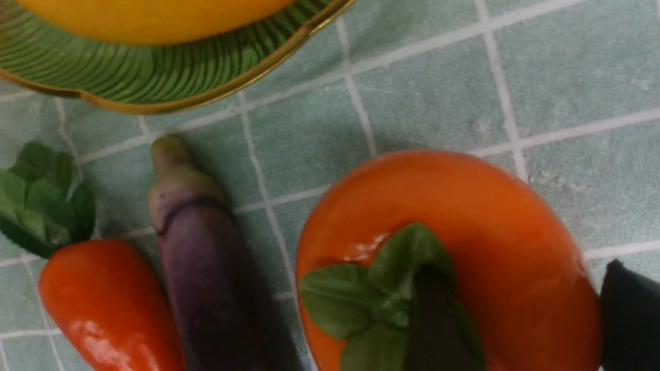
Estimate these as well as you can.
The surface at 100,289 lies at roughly 19.1 cm from the camera.
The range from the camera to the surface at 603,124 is 14.0 cm.
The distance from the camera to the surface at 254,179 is 18.2 cm.
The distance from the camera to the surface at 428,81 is 15.4 cm.
